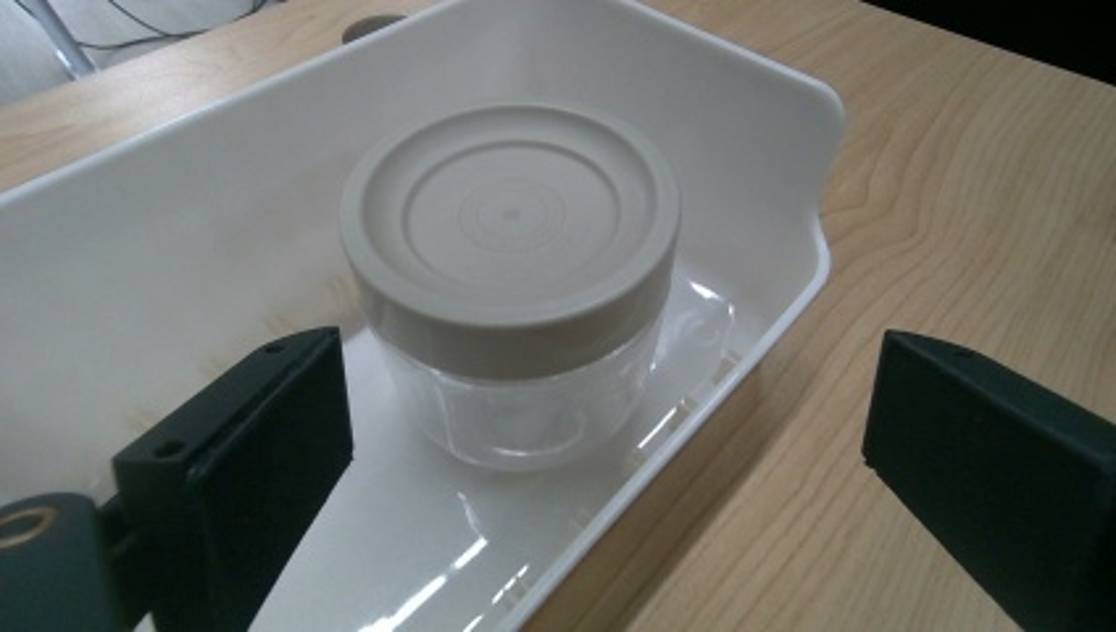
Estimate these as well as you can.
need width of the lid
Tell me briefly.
2.8 inches wide.
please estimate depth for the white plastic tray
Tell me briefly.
Maybe 6.4 inches.
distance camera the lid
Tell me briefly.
Somewhere near 5.5 inches.
